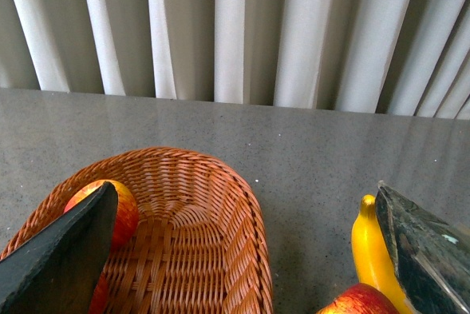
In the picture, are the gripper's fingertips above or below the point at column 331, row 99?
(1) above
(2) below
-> (2) below
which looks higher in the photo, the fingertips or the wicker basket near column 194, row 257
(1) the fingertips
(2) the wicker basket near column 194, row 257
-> (1) the fingertips
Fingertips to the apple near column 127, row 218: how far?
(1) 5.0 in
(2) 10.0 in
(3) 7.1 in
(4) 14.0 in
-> (2) 10.0 in
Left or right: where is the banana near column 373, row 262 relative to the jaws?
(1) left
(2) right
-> (2) right
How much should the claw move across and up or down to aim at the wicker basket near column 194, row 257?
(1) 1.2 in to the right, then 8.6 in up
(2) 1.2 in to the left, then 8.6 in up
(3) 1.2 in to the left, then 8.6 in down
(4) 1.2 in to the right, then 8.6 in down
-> (3) 1.2 in to the left, then 8.6 in down
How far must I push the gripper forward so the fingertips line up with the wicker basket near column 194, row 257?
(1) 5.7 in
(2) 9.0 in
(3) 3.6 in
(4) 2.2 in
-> (1) 5.7 in
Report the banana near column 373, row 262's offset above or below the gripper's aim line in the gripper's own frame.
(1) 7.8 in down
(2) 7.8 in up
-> (1) 7.8 in down
